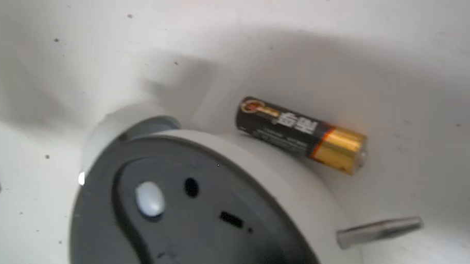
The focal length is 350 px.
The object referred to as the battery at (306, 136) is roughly five centimetres long.
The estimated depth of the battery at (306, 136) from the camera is thirteen centimetres.
